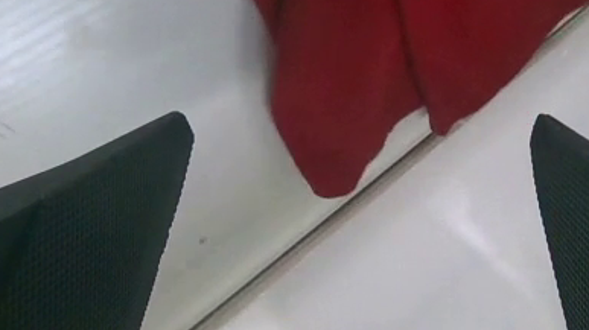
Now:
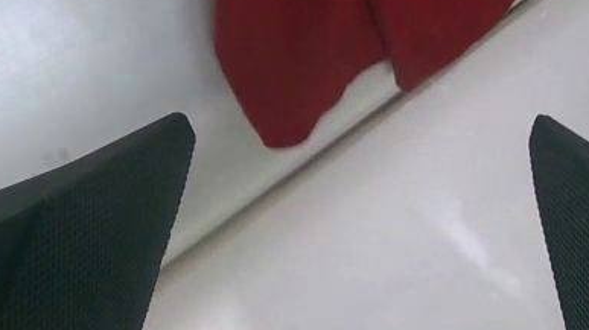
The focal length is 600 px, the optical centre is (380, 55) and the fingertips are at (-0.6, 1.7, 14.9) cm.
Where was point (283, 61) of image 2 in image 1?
[332, 119]
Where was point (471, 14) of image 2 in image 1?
[499, 61]
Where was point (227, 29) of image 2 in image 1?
[283, 94]
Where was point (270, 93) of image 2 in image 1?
[321, 149]
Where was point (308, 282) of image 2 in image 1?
[348, 306]
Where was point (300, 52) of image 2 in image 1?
[347, 110]
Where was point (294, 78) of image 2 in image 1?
[342, 133]
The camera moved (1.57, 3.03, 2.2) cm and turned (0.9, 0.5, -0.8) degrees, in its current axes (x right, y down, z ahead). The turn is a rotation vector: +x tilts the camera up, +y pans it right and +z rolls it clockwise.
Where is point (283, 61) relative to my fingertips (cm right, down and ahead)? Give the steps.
Match in image 1: (332, 119)
Lens distortion: small
With the camera's turn undone = (332, 119) rotated by (-0.9, -0.5, 0.8) degrees = (326, 128)
Parallax in y = 128 - 61 = 67 px
Pixels from centre = 128 - 55 = 73 px
Depth = (focal length * move down - pixels from centre * move ahead) / parallax = (600 * 3.03 - 73 * 2.2) / 67 = (1818 - 160.6) / 67 = 1657.4 / 67 = 24.7 cm
Right of the camera = (x - centre x) * depth / focal length = (283 - 380) * 24.7 / 600 = -4.0 cm
Down from the camera = (y - centre y) * depth / focal length = (61 - 55) * 24.7 / 600 = 0.2 cm
From the fingertips = (right, down, depth) - fingertips = (-4.0, 0.2, 24.7) - (-0.6, 1.7, 14.9) = (-3.4, -1.5, 9.8) cm
Between the fingers? no
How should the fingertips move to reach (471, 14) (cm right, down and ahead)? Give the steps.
Match in image 1: (499, 61)
Lens distortion: small
With the camera's turn undone = (499, 61) rotated by (-0.9, -0.5, 0.8) degrees = (493, 72)
Parallax in y = 72 - 14 = 58 px
Pixels from centre = 72 - 55 = 17 px
Depth = (focal length * move down - pixels from centre * move ahead) / parallax = (600 * 3.03 - 17 * 2.2) / 58 = (1818 - 37.4) / 58 = 1780.6 / 58 = 30.7 cm
Right of the camera = (x - centre x) * depth / focal length = (471 - 380) * 30.7 / 600 = 4.7 cm
Down from the camera = (y - centre y) * depth / focal length = (14 - 55) * 30.7 / 600 = -2.1 cm
From the fingertips = (right, down, depth) - fingertips = (4.7, -2.1, 30.7) - (-0.6, 1.7, 14.9) = (5.3, -3.8, 15.8) cm
Between the fingers? no
